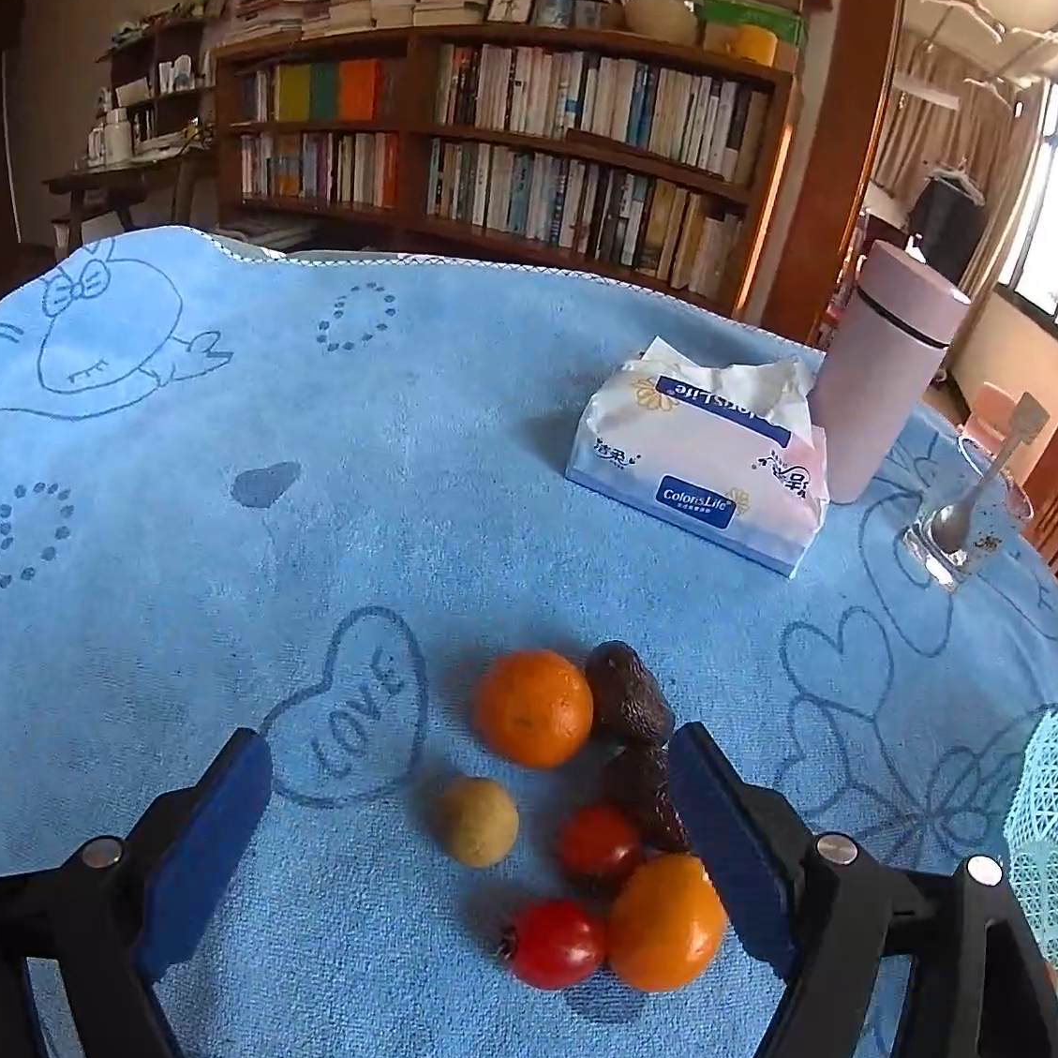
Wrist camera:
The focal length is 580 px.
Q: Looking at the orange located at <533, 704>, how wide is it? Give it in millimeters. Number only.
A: 38
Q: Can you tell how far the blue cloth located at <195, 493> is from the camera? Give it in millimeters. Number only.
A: 250
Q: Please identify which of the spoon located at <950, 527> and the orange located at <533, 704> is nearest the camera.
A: orange
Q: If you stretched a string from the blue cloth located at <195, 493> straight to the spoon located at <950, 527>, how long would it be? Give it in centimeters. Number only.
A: 42.7
